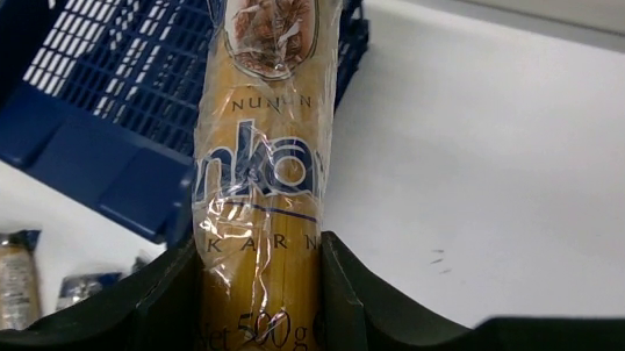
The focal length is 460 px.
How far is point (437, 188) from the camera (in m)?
0.527
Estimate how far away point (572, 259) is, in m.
0.476
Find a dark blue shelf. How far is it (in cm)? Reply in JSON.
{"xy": [91, 79], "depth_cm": 40.9}
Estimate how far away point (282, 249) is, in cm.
12.1
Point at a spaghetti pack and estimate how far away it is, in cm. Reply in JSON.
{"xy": [261, 162], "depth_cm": 12.8}
